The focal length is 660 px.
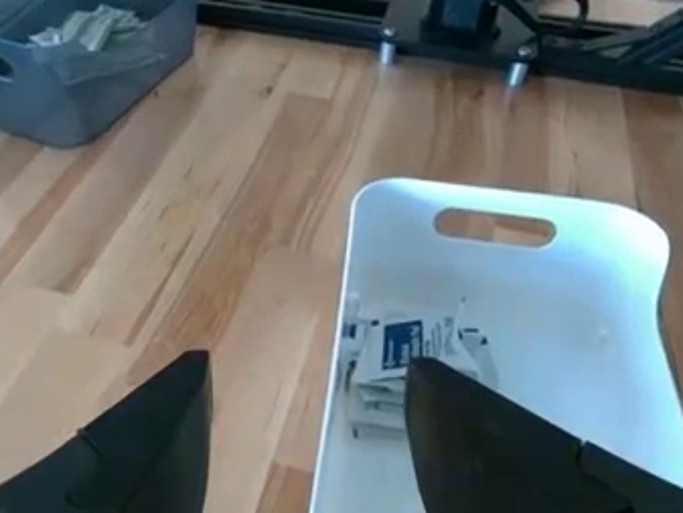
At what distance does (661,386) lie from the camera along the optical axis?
28.2 centimetres

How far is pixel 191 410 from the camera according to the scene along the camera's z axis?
0.081 metres

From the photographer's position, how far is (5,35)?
49.6 centimetres

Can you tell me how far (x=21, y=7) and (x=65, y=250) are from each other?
25.4cm

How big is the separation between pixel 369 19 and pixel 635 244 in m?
0.357

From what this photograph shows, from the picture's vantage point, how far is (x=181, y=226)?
1.312ft

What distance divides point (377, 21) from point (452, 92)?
4.06 inches

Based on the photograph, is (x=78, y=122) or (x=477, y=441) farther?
(x=78, y=122)

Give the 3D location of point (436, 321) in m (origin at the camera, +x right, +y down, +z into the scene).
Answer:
(0.048, 0.034, 0.347)

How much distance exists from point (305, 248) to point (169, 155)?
13.1cm

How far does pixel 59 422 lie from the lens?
0.295 metres

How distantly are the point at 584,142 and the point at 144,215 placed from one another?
0.315 metres

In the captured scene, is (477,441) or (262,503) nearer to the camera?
(477,441)

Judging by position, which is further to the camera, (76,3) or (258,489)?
(76,3)

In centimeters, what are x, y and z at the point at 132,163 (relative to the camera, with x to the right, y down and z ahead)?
(-14.5, -6.4, 44.2)

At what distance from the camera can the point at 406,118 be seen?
505mm

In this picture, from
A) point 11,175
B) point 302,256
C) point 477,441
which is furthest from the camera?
point 11,175

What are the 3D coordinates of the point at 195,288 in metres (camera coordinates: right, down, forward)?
(-0.083, 0.018, 0.363)

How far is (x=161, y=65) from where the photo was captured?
20.08 inches

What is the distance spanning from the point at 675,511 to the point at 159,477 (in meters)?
0.050

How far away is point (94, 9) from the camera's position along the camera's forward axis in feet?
1.867

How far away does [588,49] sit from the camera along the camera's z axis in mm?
550

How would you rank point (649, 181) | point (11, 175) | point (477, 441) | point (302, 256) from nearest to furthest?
point (477, 441) → point (302, 256) → point (11, 175) → point (649, 181)
